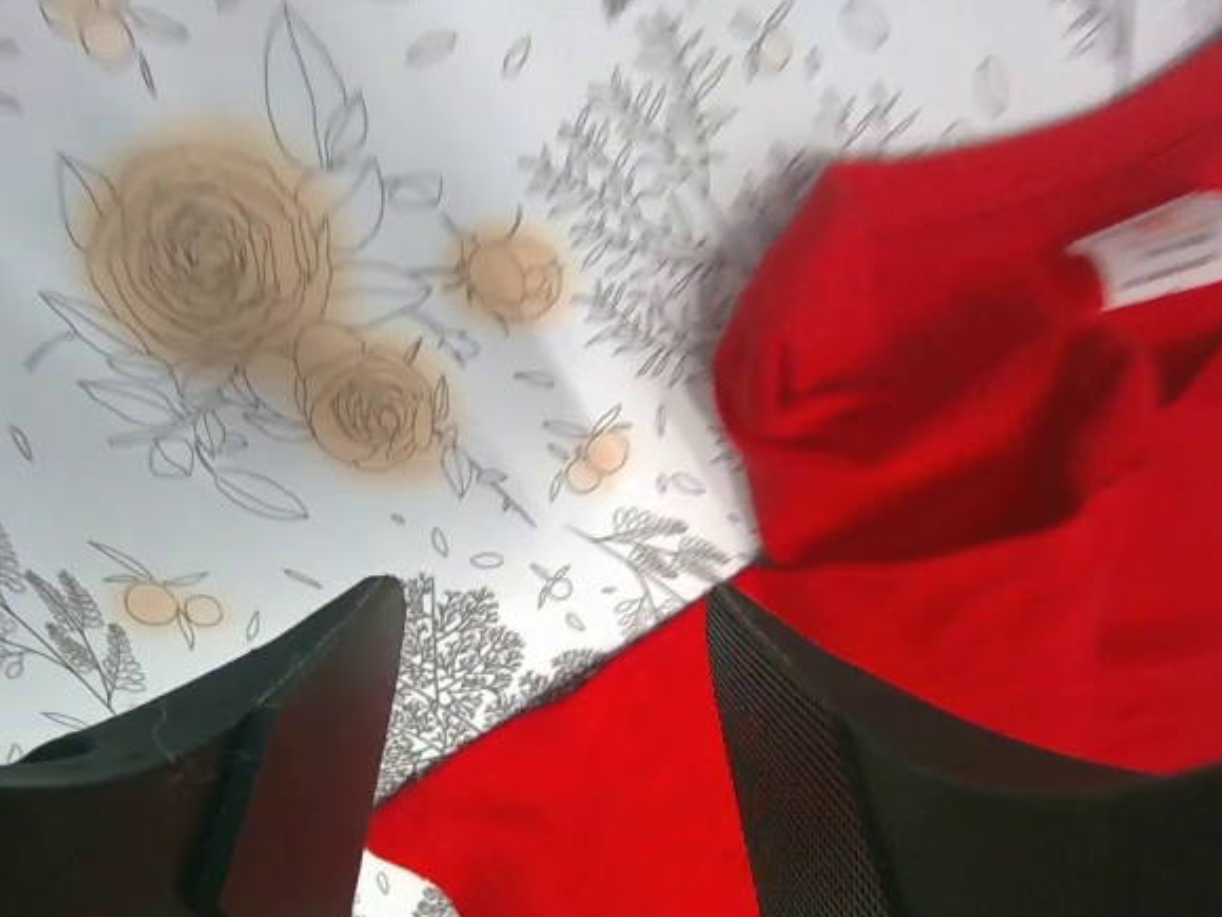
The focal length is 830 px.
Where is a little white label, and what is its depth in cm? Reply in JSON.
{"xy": [1187, 245], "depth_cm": 16.2}
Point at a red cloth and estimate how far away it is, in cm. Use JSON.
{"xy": [995, 462], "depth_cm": 16.8}
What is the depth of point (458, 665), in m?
0.204
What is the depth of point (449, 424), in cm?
17.6
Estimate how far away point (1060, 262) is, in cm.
17.5
